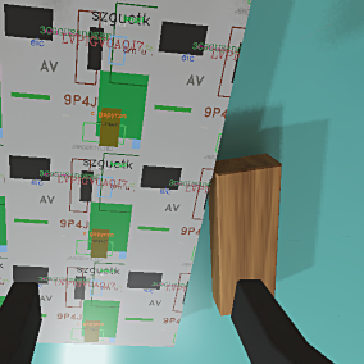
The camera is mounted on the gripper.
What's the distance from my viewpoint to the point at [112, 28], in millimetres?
144
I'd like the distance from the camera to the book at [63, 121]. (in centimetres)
15.5
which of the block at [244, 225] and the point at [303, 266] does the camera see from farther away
point at [303, 266]
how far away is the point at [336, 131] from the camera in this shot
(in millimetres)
215
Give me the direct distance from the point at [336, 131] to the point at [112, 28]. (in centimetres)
14.8
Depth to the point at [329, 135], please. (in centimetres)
21.5
